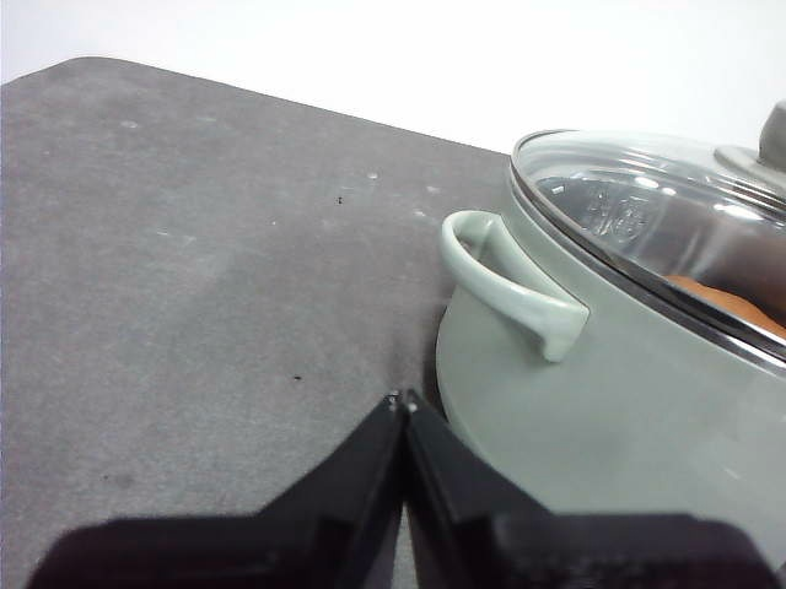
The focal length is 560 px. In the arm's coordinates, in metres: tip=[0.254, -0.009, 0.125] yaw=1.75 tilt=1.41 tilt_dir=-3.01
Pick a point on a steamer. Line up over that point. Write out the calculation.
Steamer: pixel (614, 406)
Where the gripper would land: below the image
Gap right in the image ≈ 0.082 m
Gap up in the image ≈ 0.046 m
Image right, in the arm's axes = (cos(yaw), sin(yaw)) = (cos(1.75), sin(1.75)) = (-0.178, 0.984)
Image up, in the arm's axes = (-sin(yaw), cos(yaw)) = (-0.984, -0.178)
Move = gap right × image right + gap up × image up = 0.082 × (-0.178, 0.984) + 0.046 × (-0.984, -0.178) = (-0.060, 0.072) m
Goal = tip + move = (0.254, -0.009) + (-0.060, 0.072) = (0.194, 0.063) m
Length of the move = √((-0.060)² + 0.072²) = 0.094 m
Lined up before moving (within 0.02 m)? 0.094 ≥ 0.02, so no
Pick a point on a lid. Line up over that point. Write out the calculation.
Lid: pixel (651, 221)
Where the gripper would land: below the image
Gap right in the image ≈ 0.150 m
Gap up in the image ≈ 0.201 m
Image right, in the arm's axes = (cos(yaw), sin(yaw)) = (cos(1.75), sin(1.75)) = (-0.178, 0.984)
Image up, in the arm's axes = (-sin(yaw), cos(yaw)) = (-0.984, -0.178)
Move = gap right × image right + gap up × image up = 0.150 × (-0.178, 0.984) + 0.201 × (-0.984, -0.178) = (-0.224, 0.112) m
Goal = tip + move = (0.254, -0.009) + (-0.224, 0.112) = (0.030, 0.103) m
Length of the move = √((-0.224)² + 0.112²) = 0.250 m
Lined up before moving (within 0.02 m)? 0.250 ≥ 0.02, so no
